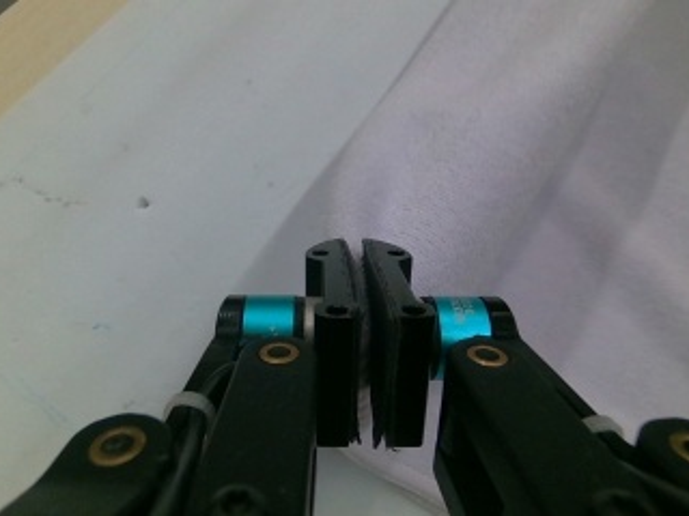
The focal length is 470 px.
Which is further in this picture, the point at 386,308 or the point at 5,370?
the point at 5,370

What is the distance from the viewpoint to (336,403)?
0.08 metres

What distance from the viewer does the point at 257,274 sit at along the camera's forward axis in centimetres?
20.0

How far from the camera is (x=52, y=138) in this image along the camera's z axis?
217mm

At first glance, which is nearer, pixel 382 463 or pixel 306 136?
pixel 382 463

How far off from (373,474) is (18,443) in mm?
134

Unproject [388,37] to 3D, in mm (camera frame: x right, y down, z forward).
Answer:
(24, -122, 259)

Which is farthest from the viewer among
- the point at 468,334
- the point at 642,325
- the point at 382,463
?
the point at 642,325

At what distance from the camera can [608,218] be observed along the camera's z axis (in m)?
0.22

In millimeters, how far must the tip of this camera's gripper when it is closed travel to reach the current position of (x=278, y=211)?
107

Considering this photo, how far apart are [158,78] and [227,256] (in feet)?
0.36

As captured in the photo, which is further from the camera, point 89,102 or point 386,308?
point 89,102

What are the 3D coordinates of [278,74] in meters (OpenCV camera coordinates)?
(-0.035, -0.096, 0.242)

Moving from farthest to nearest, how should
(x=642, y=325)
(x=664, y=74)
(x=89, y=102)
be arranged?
(x=664, y=74)
(x=89, y=102)
(x=642, y=325)

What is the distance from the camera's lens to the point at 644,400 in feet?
0.63

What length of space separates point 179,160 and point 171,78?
0.05 metres

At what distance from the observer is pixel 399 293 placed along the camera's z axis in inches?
3.58

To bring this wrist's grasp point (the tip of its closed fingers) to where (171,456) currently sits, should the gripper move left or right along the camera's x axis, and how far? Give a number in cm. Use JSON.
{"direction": "left", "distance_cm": 2.1}

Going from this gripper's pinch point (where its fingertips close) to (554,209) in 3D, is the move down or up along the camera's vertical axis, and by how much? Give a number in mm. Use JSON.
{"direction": "up", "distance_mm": 29}

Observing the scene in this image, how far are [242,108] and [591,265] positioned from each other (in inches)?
7.02

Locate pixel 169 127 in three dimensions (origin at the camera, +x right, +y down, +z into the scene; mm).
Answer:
(-87, -64, 224)

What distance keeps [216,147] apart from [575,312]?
178 mm

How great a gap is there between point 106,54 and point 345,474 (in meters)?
0.24

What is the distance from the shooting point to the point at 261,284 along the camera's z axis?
0.649ft

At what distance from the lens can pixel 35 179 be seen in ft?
0.68

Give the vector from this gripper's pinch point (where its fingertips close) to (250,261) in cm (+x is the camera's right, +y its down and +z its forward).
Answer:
(-4.2, -0.6, 8.8)

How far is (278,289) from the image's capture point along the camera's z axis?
7.79 inches
